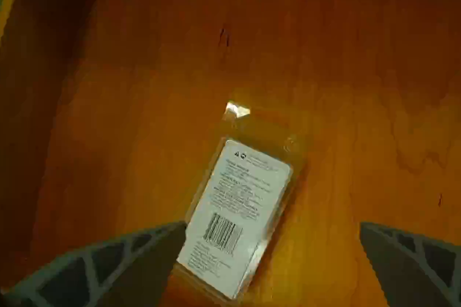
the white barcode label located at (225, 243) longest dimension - 3.9 inches
